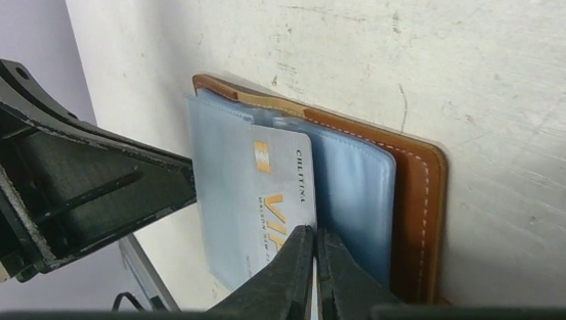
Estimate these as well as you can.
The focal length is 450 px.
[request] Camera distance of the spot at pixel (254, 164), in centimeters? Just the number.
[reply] 17.0
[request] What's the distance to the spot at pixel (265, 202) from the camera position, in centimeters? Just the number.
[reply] 16.9
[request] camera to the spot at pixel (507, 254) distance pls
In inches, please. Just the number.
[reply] 3.7
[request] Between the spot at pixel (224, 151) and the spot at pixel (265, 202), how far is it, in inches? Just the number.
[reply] 1.3
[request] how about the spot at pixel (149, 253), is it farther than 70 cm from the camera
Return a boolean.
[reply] false
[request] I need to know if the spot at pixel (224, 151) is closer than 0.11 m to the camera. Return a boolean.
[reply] false
